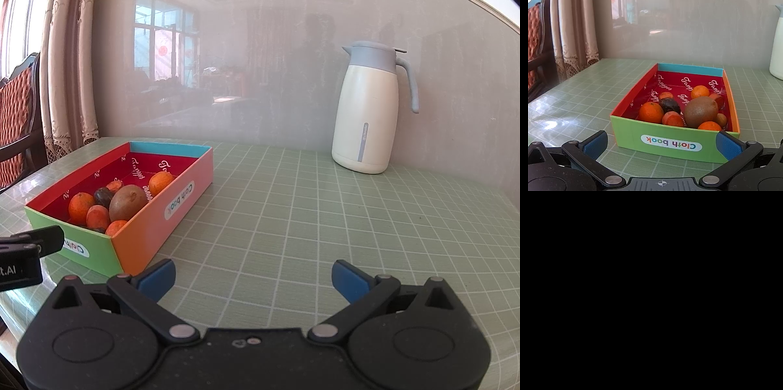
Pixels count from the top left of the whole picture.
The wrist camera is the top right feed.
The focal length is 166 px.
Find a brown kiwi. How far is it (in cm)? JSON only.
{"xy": [700, 114], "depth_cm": 24.2}
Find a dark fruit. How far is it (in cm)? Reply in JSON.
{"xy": [669, 105], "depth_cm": 27.6}
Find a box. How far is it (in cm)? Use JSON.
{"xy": [671, 144], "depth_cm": 20.2}
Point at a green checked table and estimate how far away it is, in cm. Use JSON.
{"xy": [573, 99], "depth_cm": 37.0}
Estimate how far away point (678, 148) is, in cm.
20.3
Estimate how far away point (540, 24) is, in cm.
61.9
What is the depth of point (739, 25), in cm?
53.3
